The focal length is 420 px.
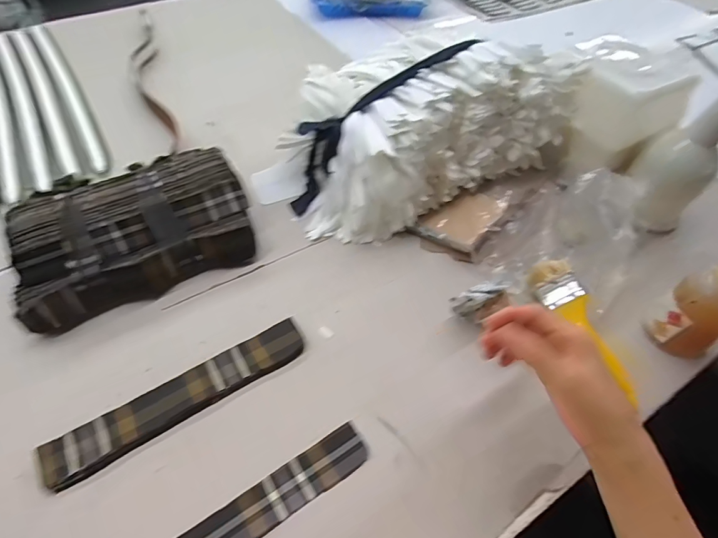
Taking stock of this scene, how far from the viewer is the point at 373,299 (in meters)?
0.503

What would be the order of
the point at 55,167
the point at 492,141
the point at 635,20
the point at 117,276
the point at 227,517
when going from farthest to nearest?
the point at 635,20
the point at 55,167
the point at 492,141
the point at 117,276
the point at 227,517

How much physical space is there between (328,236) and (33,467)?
0.393 m

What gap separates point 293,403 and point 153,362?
0.535ft

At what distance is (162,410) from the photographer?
41.5cm

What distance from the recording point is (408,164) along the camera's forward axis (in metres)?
0.508

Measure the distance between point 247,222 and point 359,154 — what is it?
0.552 feet

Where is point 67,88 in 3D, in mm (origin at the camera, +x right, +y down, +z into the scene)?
(-561, -348, 808)

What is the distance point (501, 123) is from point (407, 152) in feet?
0.470

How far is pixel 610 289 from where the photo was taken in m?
0.523

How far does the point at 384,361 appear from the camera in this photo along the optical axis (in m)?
0.447

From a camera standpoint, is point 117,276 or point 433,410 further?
point 117,276

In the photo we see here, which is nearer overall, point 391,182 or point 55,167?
point 391,182

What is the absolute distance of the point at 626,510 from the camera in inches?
12.70

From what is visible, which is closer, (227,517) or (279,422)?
(227,517)

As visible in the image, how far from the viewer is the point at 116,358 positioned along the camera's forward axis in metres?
0.459

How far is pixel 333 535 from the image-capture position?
0.352 m

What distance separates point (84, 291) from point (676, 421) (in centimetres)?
144.4

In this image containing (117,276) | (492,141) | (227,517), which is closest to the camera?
(227,517)

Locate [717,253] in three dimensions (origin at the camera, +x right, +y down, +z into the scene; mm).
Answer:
(541, -24, 631)

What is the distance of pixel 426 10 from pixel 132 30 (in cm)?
68.4

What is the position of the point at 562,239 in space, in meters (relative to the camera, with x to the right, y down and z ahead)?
(0.270, -0.039, 0.556)

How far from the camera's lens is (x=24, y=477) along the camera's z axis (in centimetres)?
37.3
